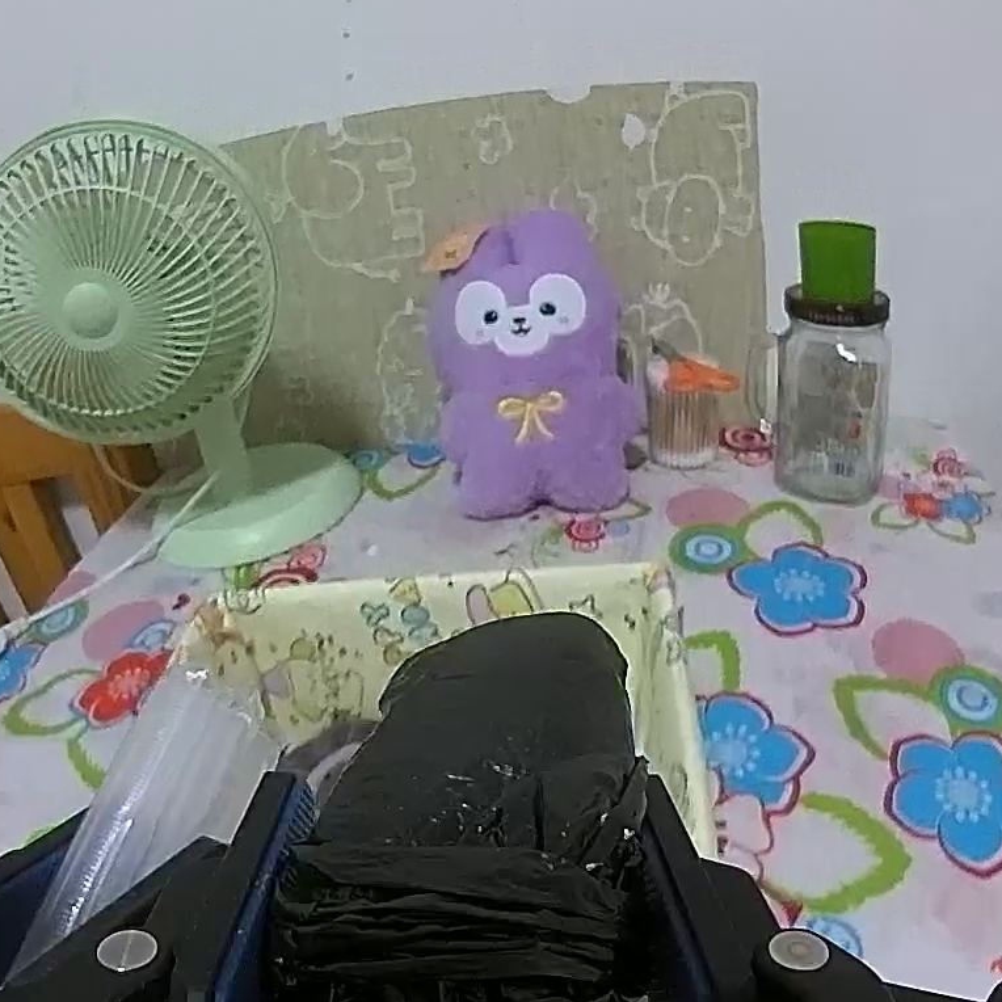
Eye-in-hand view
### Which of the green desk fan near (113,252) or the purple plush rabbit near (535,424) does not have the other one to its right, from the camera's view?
the purple plush rabbit

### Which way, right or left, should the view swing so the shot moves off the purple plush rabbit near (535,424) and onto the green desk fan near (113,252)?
left

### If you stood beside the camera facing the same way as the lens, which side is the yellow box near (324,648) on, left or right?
left

